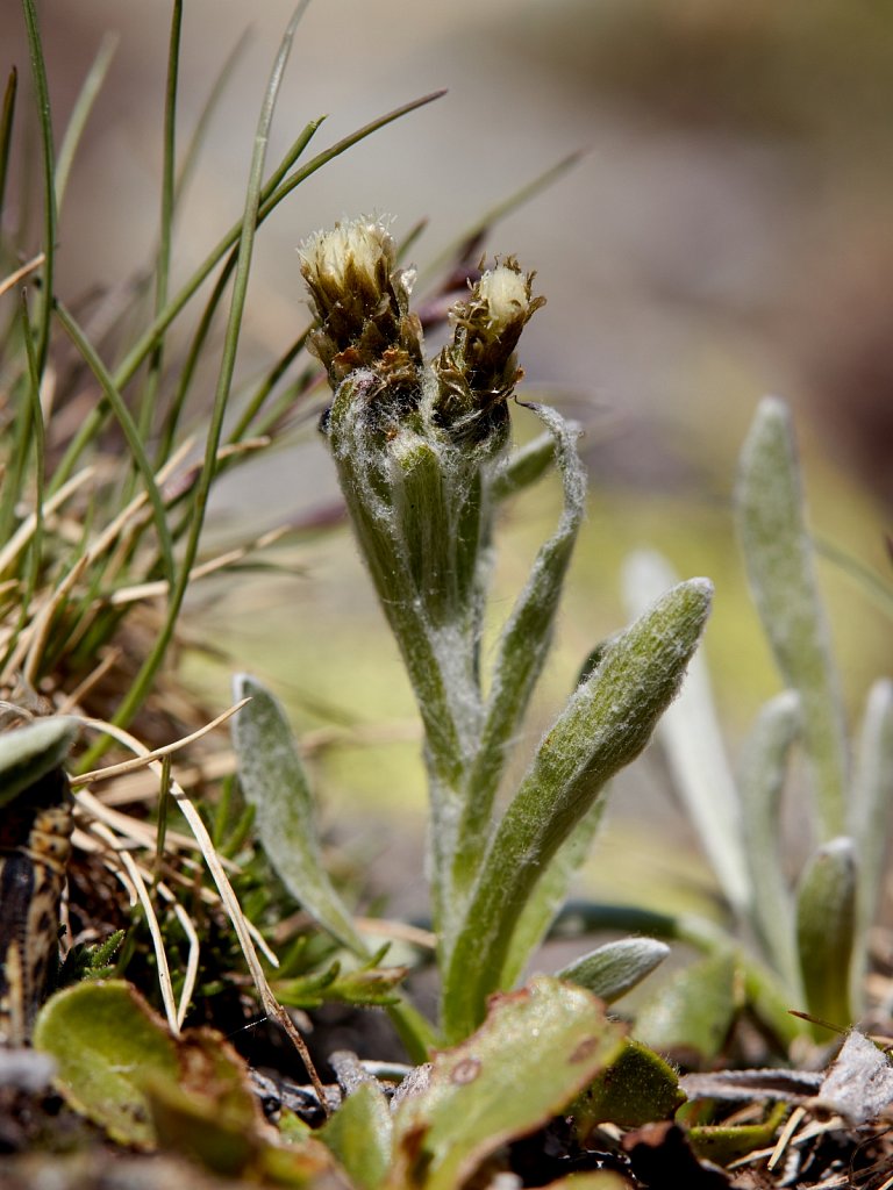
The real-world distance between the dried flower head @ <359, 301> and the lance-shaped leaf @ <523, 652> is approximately 1.6 centimetres.
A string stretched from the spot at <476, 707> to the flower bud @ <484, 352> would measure 1.6 centimetres.
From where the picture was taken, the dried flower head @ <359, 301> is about 5.9 centimetres away.
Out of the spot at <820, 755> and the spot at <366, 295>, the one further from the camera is the spot at <820, 755>.
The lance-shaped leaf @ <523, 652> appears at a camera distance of 6.6 centimetres.
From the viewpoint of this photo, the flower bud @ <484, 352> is 5.8 centimetres away.
